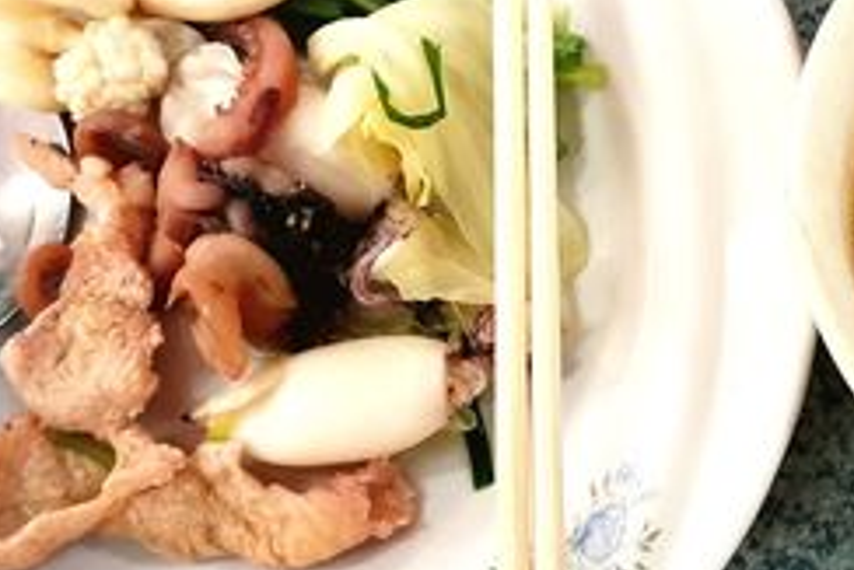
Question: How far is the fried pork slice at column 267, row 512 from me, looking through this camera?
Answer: 51.3cm

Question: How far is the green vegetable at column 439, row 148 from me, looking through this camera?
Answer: 53.2cm

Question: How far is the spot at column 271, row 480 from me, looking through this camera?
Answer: 52.9cm

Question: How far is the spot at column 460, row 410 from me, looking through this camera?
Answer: 52.9cm

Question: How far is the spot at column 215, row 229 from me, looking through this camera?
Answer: 53.2cm

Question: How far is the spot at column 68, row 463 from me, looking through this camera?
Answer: 53.5cm

